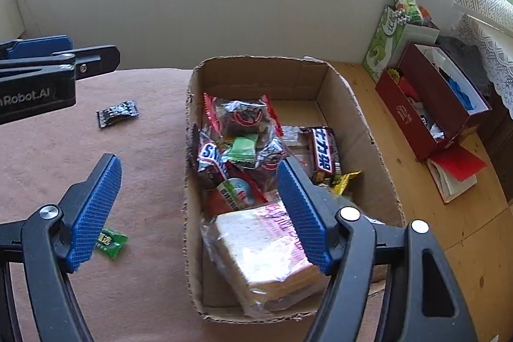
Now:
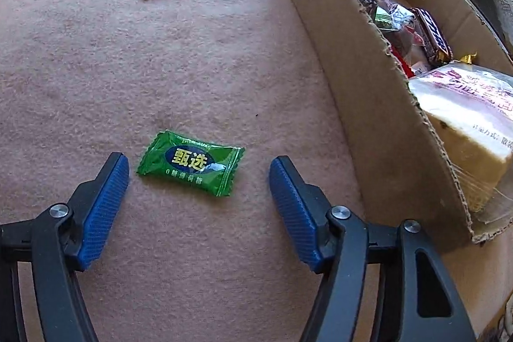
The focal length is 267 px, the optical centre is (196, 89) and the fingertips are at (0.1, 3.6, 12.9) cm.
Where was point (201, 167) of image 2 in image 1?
[107, 243]
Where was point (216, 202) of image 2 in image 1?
[113, 261]
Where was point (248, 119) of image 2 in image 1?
[140, 221]
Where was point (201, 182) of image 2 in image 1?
[106, 250]
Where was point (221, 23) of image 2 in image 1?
[142, 155]
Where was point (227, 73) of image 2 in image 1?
[135, 192]
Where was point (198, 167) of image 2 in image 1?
[106, 242]
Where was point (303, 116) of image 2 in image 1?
[174, 223]
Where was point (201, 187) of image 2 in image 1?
[106, 252]
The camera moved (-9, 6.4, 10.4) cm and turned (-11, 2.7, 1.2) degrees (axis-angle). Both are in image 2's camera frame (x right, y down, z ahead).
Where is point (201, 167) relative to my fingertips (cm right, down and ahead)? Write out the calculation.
Same point in image 1: (107, 243)
Lens distortion: too large to triangulate
Estimated depth ≈ 11.5 cm
Right of the camera = (x − centre x) × depth ÷ focal length = (201 − 196) × 11.5 ÷ 267 = 0.2 cm
Down from the camera = (y − centre y) × depth ÷ focal length = (167 − 89) × 11.5 ÷ 267 = 3.4 cm
Offset = (right, down, depth) − fingertips = (0.2, 3.4, 11.5) − (0.1, 3.6, 12.9) = (0.1, -0.2, -1.4) cm
Would the fingertips close on that exact spot? yes
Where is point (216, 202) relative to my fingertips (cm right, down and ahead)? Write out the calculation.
Same point in image 1: (113, 261)
Lens distortion: too large to triangulate
Estimated depth ≈ 11.2 cm
Right of the camera ≈ 0.9 cm
Down from the camera ≈ 5.1 cm
Offset = (right, down, depth) − fingertips = (0.9, 5.1, 11.2) − (0.1, 3.6, 12.9) = (0.8, 1.5, -1.7) cm
Would the fingertips close on that exact spot? yes
